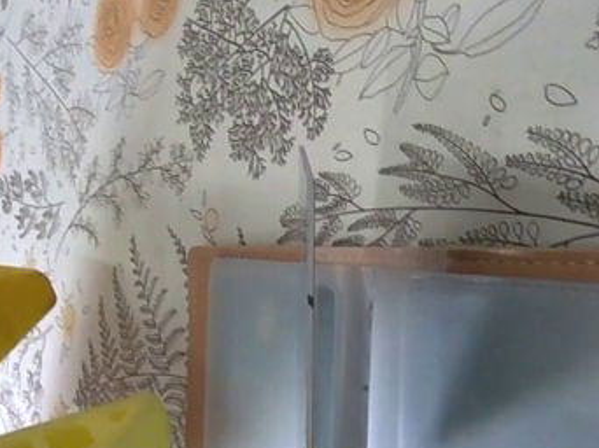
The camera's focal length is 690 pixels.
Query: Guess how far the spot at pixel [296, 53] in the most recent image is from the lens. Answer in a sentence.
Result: I'd estimate 18.4 centimeters.
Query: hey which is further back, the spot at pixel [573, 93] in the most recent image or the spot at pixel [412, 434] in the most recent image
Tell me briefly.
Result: The spot at pixel [412, 434] in the most recent image.
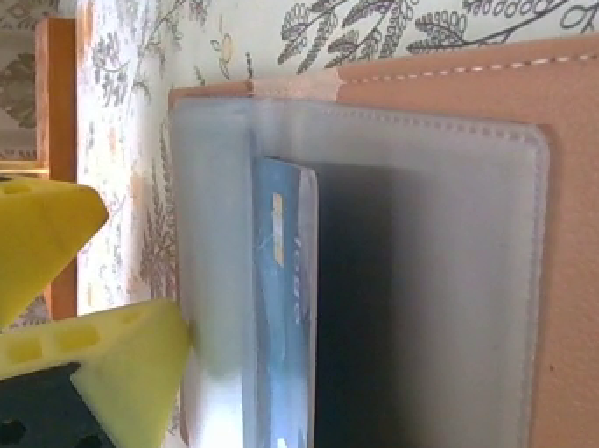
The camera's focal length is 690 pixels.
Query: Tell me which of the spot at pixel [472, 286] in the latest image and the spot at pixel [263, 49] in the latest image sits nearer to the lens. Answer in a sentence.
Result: That would be the spot at pixel [472, 286] in the latest image.
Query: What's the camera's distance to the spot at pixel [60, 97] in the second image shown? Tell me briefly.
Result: Roughly 46.6 centimeters from the viewpoint.
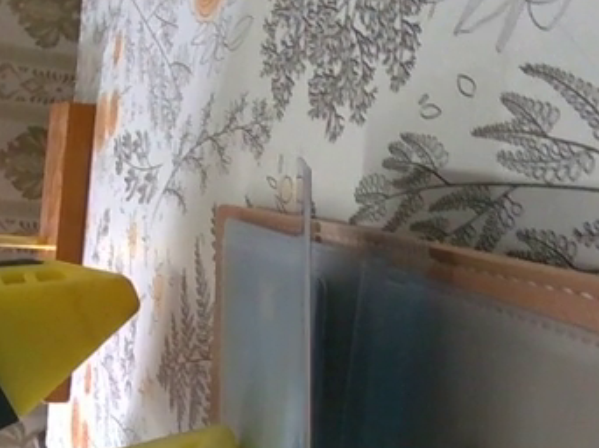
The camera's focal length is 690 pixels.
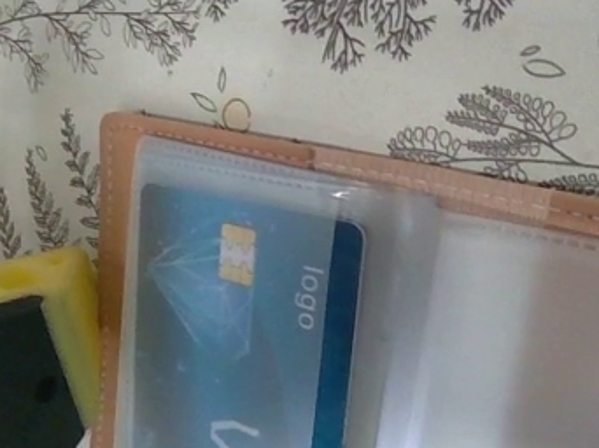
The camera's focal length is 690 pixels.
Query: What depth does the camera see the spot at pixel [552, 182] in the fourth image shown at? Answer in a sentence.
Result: It's 10.6 centimeters away.
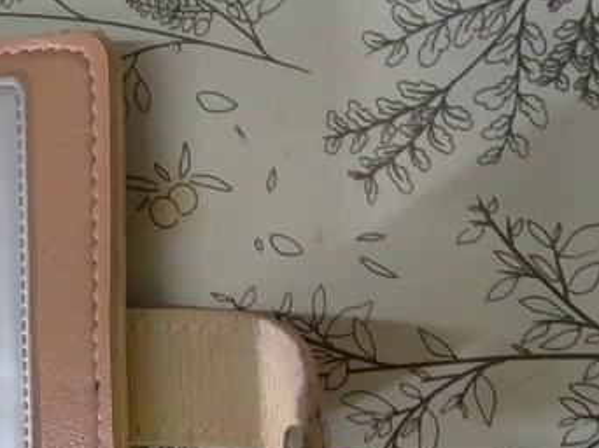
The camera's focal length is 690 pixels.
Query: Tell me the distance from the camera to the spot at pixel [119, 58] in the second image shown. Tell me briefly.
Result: Close to 31.4 centimeters.
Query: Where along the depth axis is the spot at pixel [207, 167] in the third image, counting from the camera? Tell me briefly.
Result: Maybe 24.0 centimeters.
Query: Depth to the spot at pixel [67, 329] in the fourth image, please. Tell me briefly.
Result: Close to 13.9 centimeters.
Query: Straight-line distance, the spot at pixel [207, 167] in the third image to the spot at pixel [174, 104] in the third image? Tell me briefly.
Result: Roughly 6.0 centimeters.
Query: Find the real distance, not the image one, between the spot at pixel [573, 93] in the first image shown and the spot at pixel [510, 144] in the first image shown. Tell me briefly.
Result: Looks like 1.5 centimeters.
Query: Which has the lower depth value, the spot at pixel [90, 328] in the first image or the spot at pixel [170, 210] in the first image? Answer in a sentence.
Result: I'd say the spot at pixel [170, 210] in the first image.
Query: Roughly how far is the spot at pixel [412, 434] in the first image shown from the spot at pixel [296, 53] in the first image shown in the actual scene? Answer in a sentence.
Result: They're about 10.2 centimeters apart.
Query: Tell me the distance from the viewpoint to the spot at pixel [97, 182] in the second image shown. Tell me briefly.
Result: About 39.0 centimeters.
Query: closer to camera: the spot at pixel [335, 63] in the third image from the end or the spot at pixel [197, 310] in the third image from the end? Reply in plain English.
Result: The spot at pixel [335, 63] in the third image from the end.
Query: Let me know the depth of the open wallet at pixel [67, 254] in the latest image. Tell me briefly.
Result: 10.2 centimeters, roughly.
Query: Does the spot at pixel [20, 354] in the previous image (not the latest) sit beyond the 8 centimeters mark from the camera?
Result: Yes.
